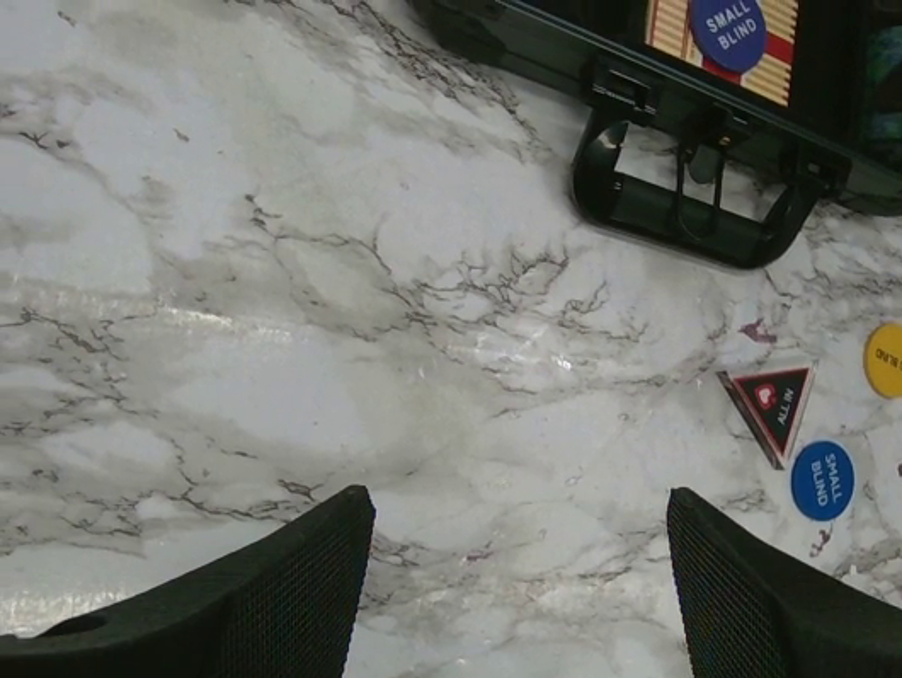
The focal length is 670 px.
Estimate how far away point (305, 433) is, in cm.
28.6
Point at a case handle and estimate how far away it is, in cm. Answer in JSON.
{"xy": [623, 203], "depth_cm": 32.8}
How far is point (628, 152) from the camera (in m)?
0.346
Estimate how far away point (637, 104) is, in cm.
30.4
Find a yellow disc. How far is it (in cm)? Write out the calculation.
Position in the image: (892, 361)
Opposite edges: (892, 324), (892, 397)
Span in the image = 397 − 324 = 73 px
Real span ≈ 4.8 cm
Distance from the camera = focal length × real span / span in the image = 670 × 4.8 / 73 = 44.1 cm
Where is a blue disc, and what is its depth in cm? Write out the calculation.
Position in the image: (824, 477)
Opposite edges: (822, 442), (822, 520)
Span in the image = 520 − 442 = 78 px
Real span ≈ 4.8 cm
Distance from the camera = focal length × real span / span in the image = 670 × 4.8 / 78 = 41.2 cm
